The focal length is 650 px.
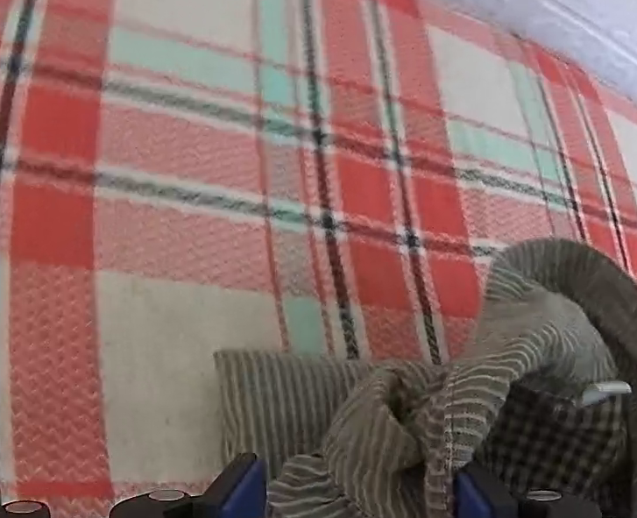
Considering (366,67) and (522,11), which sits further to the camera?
(522,11)

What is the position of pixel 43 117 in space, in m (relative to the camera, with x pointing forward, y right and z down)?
(0.244, -0.111, -0.058)

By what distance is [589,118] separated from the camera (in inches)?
18.97

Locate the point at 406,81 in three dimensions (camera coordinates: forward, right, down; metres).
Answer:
(0.373, 0.050, -0.105)

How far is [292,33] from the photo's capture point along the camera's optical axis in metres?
0.341

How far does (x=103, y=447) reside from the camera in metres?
0.206

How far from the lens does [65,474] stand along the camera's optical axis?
0.640ft

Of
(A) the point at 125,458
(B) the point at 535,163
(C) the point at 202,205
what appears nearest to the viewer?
(A) the point at 125,458

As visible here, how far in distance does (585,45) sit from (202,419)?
0.522 metres

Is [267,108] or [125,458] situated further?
[267,108]

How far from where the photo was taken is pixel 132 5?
0.961ft

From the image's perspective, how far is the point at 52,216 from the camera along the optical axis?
0.230m

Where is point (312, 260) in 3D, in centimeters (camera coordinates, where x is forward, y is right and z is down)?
(28.5, -0.3, 0.1)

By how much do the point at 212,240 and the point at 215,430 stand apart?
77mm

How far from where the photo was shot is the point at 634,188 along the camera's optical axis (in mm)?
480

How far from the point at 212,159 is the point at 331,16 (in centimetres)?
14.0

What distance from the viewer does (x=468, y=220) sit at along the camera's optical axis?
1.147 ft

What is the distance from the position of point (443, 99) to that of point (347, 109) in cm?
7.9

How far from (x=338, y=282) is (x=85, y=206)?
0.113 m

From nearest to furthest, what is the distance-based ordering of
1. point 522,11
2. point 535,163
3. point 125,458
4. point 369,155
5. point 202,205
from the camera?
1. point 125,458
2. point 202,205
3. point 369,155
4. point 535,163
5. point 522,11

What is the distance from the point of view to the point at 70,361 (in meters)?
0.213

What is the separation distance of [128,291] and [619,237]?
349 mm

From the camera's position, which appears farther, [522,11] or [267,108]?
[522,11]
